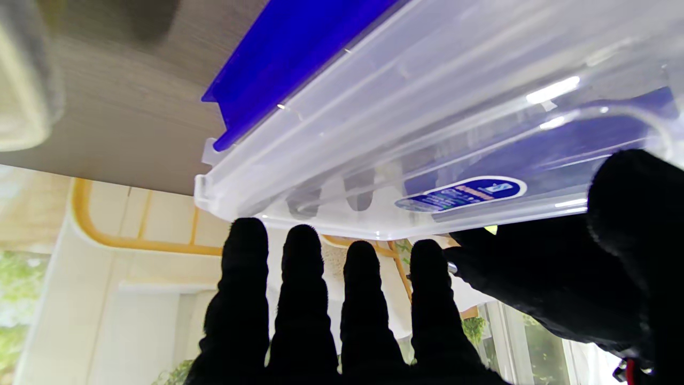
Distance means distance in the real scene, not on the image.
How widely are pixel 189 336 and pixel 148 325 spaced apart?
4.4cm

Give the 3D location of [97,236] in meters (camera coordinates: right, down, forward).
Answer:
(-0.254, 0.047, 0.291)

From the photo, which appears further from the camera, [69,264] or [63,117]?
[69,264]

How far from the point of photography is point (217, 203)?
0.376ft

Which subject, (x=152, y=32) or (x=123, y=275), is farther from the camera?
(x=123, y=275)

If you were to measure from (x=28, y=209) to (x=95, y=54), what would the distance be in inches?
9.50

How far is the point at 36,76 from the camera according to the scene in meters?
0.07

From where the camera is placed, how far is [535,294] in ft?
0.61

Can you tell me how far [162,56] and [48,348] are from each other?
295 millimetres

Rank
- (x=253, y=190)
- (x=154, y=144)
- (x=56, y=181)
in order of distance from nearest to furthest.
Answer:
(x=253, y=190)
(x=154, y=144)
(x=56, y=181)

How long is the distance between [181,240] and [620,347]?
1.297 ft

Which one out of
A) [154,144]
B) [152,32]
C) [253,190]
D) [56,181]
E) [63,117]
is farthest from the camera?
[56,181]

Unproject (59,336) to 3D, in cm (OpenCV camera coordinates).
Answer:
(-26.4, 13.4, 26.0)

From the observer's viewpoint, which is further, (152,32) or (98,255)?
(98,255)

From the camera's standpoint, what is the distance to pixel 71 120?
18.7 centimetres

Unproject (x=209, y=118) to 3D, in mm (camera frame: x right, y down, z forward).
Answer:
(-90, -46, 188)

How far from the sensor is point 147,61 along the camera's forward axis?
14.0cm

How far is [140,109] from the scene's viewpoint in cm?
17.8

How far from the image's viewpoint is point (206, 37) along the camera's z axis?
0.417 ft

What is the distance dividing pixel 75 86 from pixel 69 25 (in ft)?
0.17

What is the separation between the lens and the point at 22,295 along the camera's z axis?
254 mm

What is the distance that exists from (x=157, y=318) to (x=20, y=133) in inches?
11.46

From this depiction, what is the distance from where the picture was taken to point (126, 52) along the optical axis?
134 millimetres
